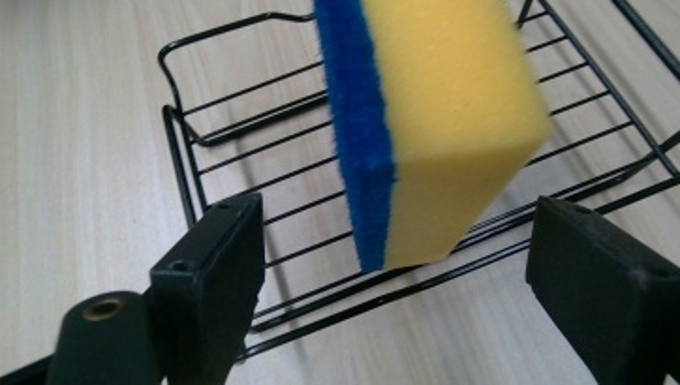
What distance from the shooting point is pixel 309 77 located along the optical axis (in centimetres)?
24.6

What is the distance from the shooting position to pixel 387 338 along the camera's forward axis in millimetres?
188

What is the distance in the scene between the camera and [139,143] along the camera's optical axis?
0.244 meters

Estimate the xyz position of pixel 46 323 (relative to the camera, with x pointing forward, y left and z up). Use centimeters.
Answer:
(21.1, 14.8, -6.6)

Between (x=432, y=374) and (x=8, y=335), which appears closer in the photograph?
(x=432, y=374)

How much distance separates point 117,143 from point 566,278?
9.71 inches

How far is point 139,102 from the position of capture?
0.256 m

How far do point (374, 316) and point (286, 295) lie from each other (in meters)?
0.044

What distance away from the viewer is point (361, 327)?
0.191 m

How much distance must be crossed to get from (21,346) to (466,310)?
21.9 cm

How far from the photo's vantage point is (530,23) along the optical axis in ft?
0.788

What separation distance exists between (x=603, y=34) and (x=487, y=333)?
186 millimetres

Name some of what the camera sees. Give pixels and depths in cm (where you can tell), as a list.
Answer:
- sponge (429, 106)
- rack (241, 153): 23.3 cm

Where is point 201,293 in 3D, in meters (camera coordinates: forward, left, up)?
(0.070, 0.023, -0.017)

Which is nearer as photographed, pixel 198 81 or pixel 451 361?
pixel 451 361

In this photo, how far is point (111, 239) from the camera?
0.735 feet

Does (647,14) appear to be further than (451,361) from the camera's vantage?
Yes

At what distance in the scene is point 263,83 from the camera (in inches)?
9.75
